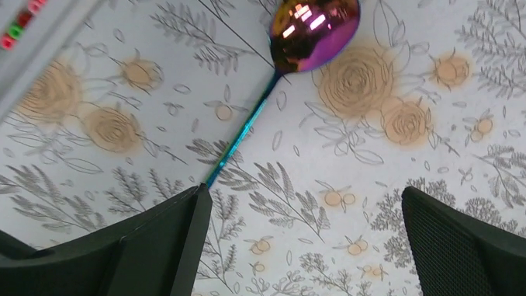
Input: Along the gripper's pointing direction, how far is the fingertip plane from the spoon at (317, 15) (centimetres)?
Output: 5.9
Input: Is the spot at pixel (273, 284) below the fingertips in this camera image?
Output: Yes
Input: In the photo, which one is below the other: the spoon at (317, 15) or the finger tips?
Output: The finger tips
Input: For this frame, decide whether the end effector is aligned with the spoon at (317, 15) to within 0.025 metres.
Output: No
